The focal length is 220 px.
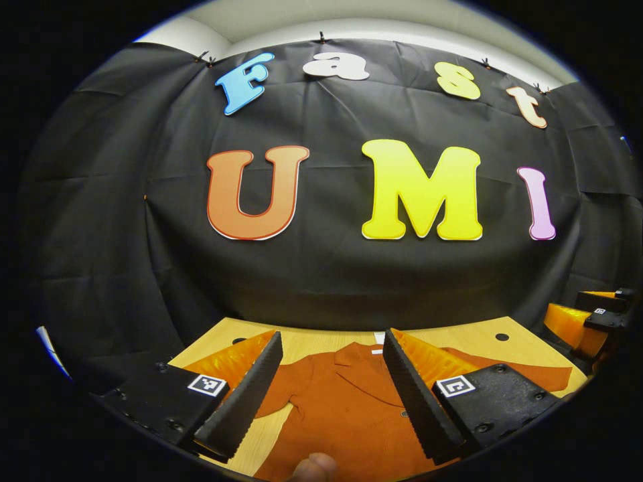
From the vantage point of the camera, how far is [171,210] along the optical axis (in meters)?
0.566

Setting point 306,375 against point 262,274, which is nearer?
point 306,375

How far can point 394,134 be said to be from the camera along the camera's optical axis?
1.664 ft

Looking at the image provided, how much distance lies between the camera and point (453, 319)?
1.719ft

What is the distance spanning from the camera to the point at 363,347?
49.6cm

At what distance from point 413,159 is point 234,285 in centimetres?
63.9

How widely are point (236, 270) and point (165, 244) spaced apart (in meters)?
0.303

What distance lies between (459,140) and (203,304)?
3.348 feet

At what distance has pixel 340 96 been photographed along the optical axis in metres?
0.535

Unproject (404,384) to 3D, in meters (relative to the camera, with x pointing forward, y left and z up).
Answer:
(0.079, -0.041, -0.083)

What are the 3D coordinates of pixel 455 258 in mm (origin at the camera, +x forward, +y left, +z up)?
(473, -342, -49)

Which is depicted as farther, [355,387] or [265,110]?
[265,110]

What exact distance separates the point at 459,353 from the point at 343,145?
0.708 meters

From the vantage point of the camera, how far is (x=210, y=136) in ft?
1.877

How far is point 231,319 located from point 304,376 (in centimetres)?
37.3

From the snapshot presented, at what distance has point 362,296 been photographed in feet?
1.742

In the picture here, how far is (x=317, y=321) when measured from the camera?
22.96 inches

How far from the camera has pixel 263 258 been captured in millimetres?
541

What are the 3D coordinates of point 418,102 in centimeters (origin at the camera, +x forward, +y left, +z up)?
(50.2, -30.2, 51.4)

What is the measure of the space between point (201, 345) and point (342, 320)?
0.428 metres

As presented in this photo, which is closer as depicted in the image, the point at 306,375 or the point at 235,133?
the point at 306,375
